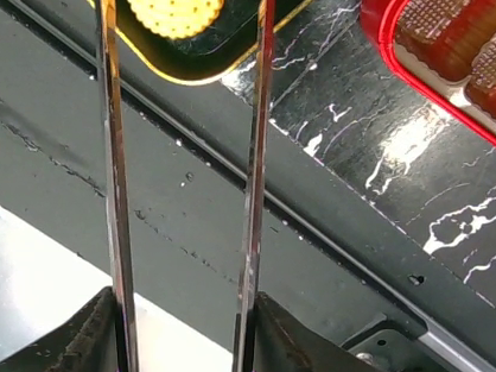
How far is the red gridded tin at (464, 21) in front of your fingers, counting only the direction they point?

13.5 centimeters.

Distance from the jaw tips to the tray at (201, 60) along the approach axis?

14.7 centimeters.

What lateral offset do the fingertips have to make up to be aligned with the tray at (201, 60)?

Right 0.8 centimeters.

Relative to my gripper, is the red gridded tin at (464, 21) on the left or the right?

Right.

